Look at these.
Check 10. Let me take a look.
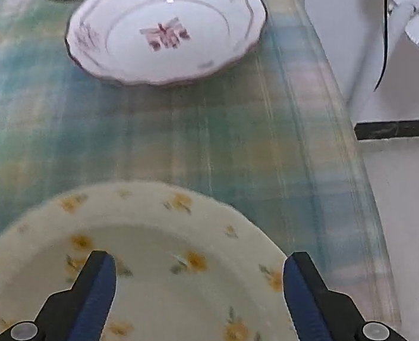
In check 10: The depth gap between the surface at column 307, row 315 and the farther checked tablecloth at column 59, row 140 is 18.5 cm.
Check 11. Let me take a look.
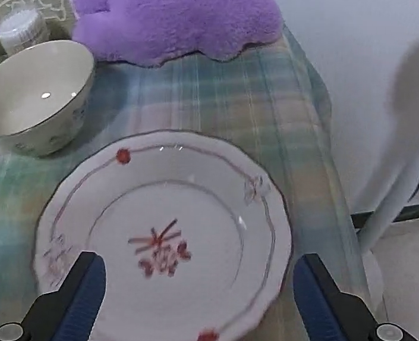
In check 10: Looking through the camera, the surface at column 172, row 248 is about 19.3 cm away.
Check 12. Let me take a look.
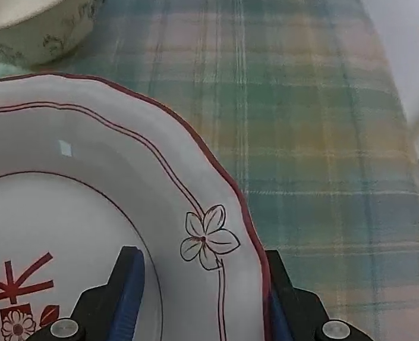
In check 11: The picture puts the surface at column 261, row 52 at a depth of 38.3 cm.
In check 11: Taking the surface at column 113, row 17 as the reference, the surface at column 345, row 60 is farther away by 16.0 cm.
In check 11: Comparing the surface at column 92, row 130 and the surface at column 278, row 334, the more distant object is the surface at column 92, row 130.
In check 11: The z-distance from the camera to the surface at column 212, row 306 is 22.7 cm.
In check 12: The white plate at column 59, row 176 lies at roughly 14.2 cm from the camera.
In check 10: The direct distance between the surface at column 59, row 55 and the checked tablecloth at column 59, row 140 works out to 10.5 cm.
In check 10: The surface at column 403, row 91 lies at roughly 90.4 cm from the camera.
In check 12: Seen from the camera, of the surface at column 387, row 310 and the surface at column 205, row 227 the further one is the surface at column 387, row 310.
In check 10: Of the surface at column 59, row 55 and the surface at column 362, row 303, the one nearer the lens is the surface at column 362, row 303.
